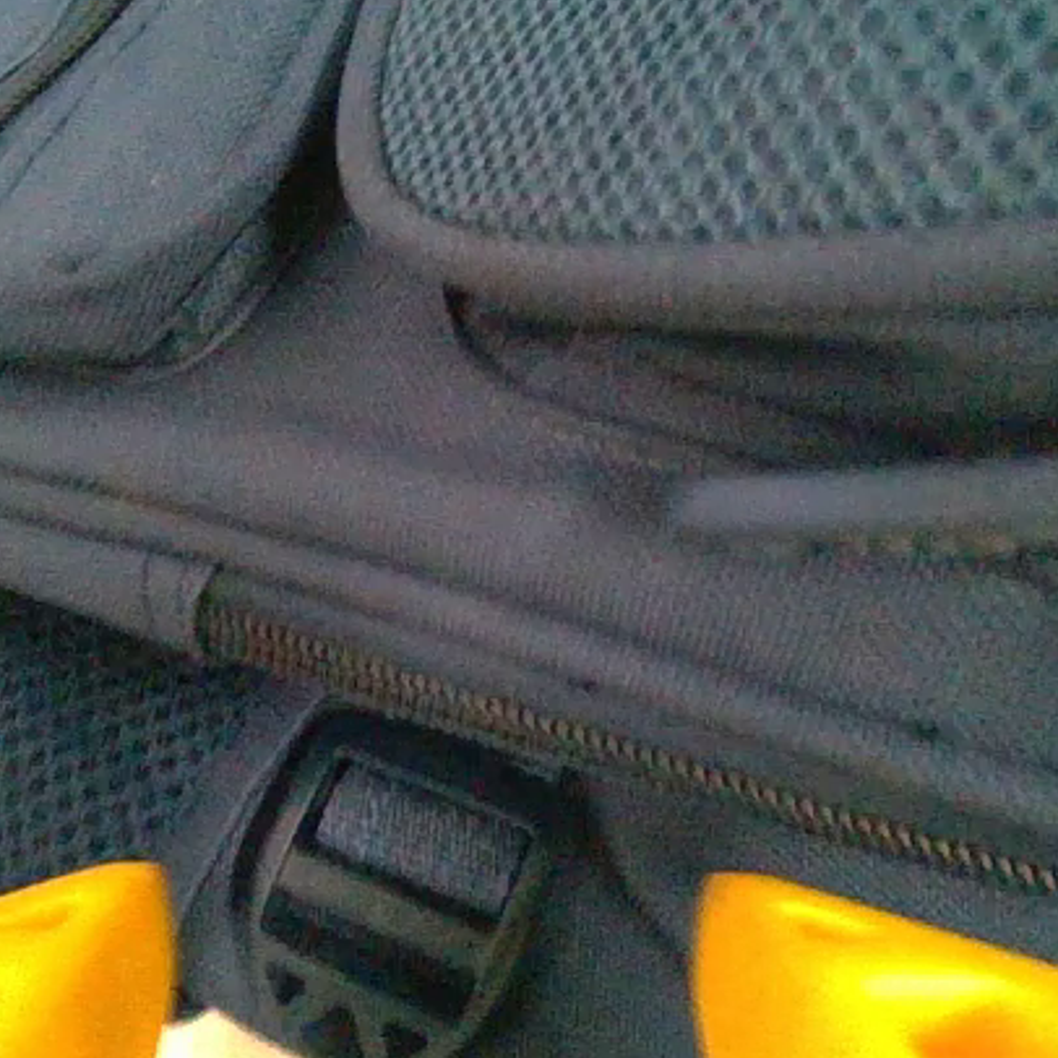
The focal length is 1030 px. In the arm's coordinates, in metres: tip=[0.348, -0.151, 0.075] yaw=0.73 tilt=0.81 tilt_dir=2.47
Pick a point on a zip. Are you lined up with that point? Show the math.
Zip: pixel (238, 634)
Where the gripper would land, going straight down: (462, 922)
Gap right in the picture ≈ -0.021 m
Gap up in the picture ≈ 0.029 m
Picture right, in the arm's axes = (cos(yaw), sin(yaw)) = (cos(0.73), sin(0.73)) = (0.745, 0.667)
Picture up, in the arm's axes = (-sin(yaw), cos(yaw)) = (-0.667, 0.745)
Move = gap right × picture right + gap up × picture up = -0.021 × (0.745, 0.667) + 0.029 × (-0.667, 0.745) = (-0.035, 0.008) m
Target = tip + move = (0.348, -0.151) + (-0.035, 0.008) = (0.313, -0.143) m
Distance to move = √((-0.035)² + 0.008²) = 0.036 m
Lined up (within 0.02 m)? 0.036 ≥ 0.02, so no
